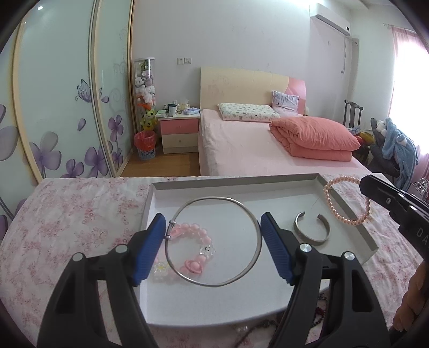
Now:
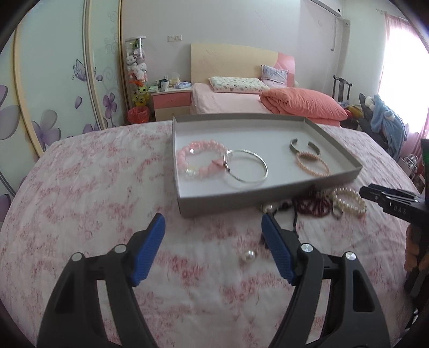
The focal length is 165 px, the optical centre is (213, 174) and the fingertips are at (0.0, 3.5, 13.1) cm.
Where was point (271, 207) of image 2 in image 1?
[246, 327]
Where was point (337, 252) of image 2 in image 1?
out of view
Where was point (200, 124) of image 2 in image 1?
[186, 191]
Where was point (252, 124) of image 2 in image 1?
[250, 191]
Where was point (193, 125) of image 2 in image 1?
[178, 192]
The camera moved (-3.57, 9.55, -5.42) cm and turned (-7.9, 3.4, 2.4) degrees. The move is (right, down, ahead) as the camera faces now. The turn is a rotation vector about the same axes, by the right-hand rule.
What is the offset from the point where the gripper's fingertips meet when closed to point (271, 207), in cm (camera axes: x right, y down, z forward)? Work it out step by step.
Match in image 1: (246, 327)
Lens distortion: too large to triangulate
Depth by eye ≈ 18.2 cm
Right of the camera ≈ 6.8 cm
Down from the camera ≈ 3.8 cm
From the fingertips = (right, down, depth) - fingertips = (6.8, 3.8, 18.2) - (0.0, 3.5, 13.1) = (6.8, 0.3, 5.1) cm
Between the fingers? no
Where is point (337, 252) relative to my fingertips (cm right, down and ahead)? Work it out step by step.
Match in image 1: out of view, so can't triangulate
Depth by eye ≈ 13.9 cm
Right of the camera ≈ 14.9 cm
Down from the camera ≈ 9.3 cm
From the fingertips = (right, down, depth) - fingertips = (14.9, 9.3, 13.9) - (0.0, 3.5, 13.1) = (14.9, 5.8, 0.8) cm
Between the fingers? no
